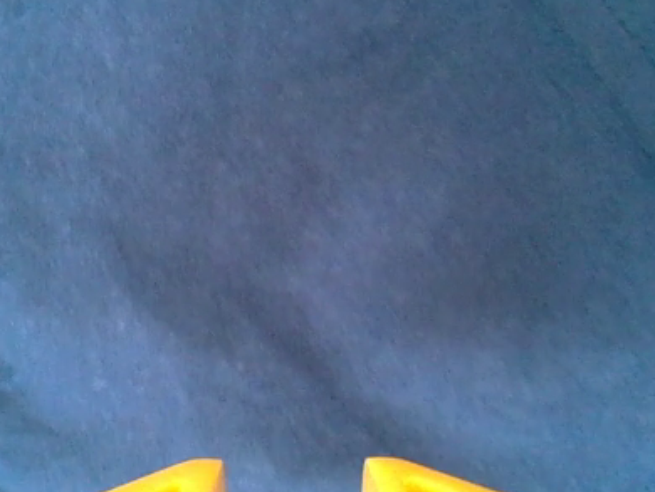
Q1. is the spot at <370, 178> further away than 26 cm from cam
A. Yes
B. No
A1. B.

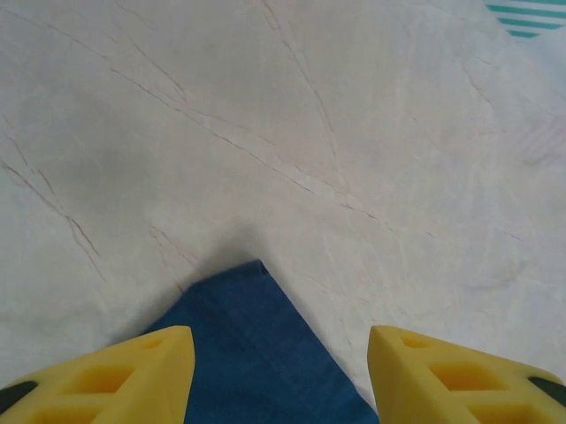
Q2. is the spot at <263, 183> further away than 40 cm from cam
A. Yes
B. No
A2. B.

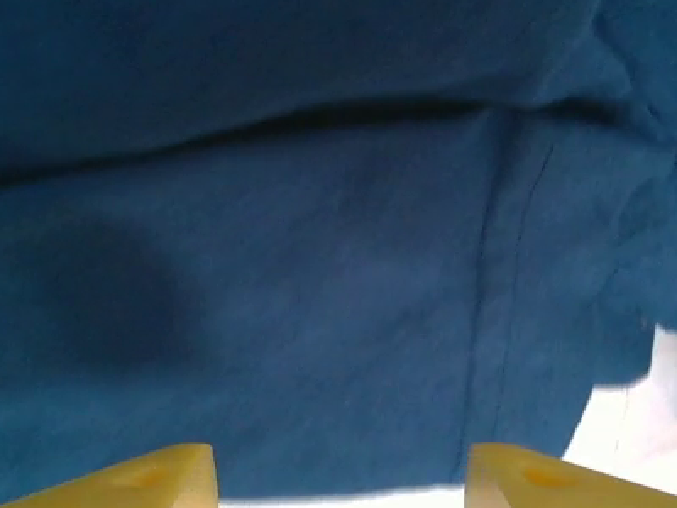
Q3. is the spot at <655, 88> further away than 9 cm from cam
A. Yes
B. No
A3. A.

